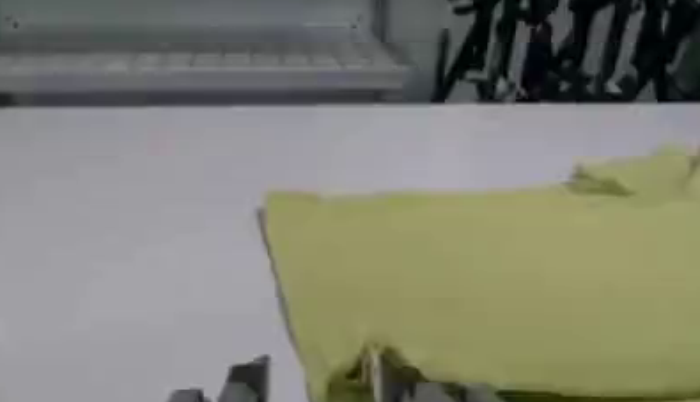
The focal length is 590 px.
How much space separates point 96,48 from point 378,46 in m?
0.60

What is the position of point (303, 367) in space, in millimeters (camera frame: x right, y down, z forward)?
(-23, 83, 287)

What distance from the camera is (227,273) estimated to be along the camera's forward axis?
1.190 feet

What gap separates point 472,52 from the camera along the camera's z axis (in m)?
1.45

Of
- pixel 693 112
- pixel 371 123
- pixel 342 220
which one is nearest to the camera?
pixel 342 220

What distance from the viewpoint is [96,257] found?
36.7cm

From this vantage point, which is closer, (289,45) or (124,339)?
(124,339)

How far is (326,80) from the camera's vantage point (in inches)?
43.75

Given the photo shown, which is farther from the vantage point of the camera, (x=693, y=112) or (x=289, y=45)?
(x=289, y=45)

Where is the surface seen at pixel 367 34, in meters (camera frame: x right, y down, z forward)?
(0.037, -0.396, 1.430)

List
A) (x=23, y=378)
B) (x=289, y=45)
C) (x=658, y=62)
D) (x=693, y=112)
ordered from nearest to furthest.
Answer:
(x=23, y=378), (x=693, y=112), (x=289, y=45), (x=658, y=62)

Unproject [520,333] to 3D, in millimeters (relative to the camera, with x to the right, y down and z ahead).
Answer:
(91, 73, 325)

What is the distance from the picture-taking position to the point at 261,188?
483 millimetres

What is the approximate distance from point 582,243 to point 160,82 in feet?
2.79

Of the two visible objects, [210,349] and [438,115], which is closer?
[210,349]

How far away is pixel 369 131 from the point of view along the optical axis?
63.1 centimetres

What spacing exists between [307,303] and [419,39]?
2.862 ft

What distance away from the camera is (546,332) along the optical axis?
32.7 centimetres

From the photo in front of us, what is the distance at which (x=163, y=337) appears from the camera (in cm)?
30.2

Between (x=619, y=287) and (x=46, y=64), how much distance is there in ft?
3.44

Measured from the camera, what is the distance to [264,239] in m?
0.40

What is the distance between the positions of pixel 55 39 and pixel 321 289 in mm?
1156

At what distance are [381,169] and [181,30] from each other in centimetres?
100.0
